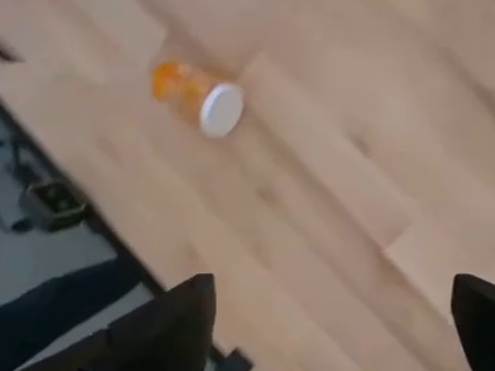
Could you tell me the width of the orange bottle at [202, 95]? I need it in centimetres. 4.0 cm
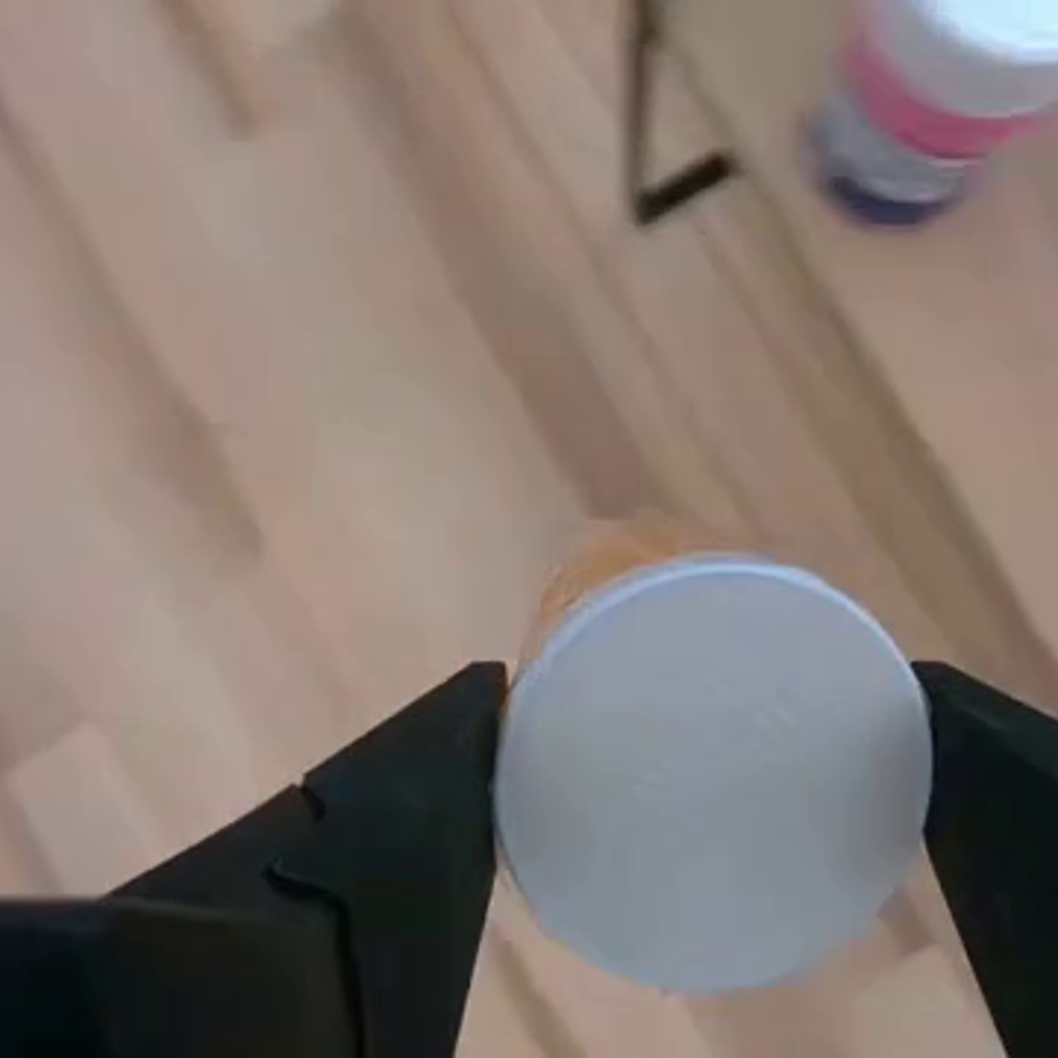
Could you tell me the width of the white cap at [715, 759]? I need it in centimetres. 4.2 cm
